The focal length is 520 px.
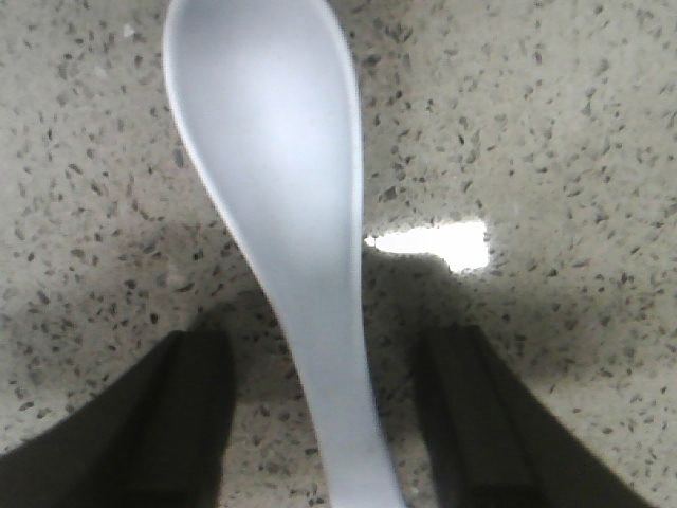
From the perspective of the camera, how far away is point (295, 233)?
115mm

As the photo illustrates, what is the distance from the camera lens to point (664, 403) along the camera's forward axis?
14.0 cm

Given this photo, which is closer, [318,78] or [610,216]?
[318,78]

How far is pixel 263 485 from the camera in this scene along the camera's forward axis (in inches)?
5.49

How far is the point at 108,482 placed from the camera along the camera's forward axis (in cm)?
6.6

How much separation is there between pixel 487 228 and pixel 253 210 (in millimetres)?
59

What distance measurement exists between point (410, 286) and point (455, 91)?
0.160ft

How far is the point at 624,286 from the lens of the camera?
13.5 cm

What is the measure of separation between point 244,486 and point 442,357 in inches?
2.98

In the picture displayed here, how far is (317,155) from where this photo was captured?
4.42 inches

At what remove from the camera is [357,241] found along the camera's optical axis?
0.118 m

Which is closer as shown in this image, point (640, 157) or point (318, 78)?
point (318, 78)

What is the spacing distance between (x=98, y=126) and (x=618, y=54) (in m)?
0.125

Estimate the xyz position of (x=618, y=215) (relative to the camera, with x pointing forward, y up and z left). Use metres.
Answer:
(0.132, 0.004, -0.073)

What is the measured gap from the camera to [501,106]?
12.7cm

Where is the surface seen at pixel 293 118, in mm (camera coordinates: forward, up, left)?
(110, 24, 7)
